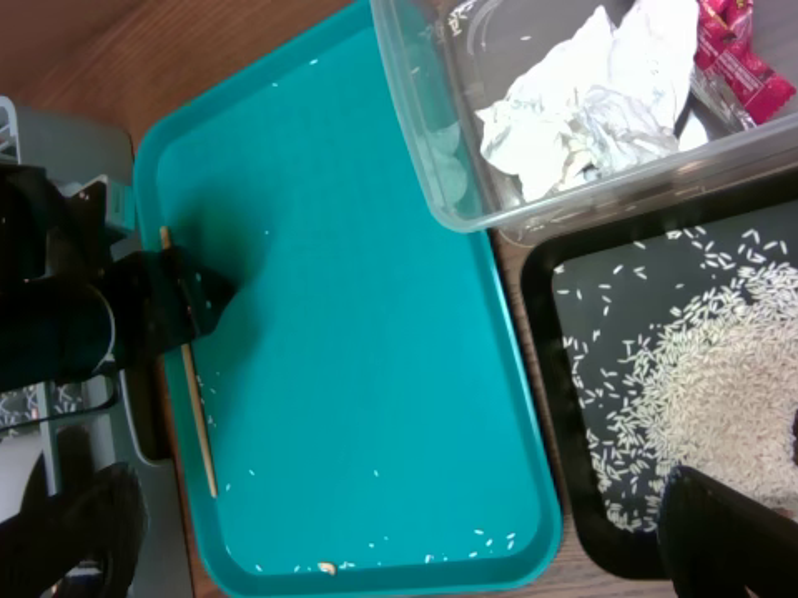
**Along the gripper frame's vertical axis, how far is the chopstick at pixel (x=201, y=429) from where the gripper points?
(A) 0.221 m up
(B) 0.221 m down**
(B) 0.221 m down

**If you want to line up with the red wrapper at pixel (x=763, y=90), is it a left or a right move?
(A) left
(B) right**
(B) right

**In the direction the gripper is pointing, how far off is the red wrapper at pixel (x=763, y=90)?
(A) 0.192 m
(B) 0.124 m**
(A) 0.192 m

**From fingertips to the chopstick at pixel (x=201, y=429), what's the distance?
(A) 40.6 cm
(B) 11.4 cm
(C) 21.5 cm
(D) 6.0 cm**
(A) 40.6 cm

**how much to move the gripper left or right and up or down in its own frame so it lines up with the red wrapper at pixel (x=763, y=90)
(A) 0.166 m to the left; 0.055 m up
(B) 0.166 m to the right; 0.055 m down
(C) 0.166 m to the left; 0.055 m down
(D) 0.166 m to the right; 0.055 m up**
(D) 0.166 m to the right; 0.055 m up

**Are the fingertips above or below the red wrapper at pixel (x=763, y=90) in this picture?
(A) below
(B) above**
(A) below

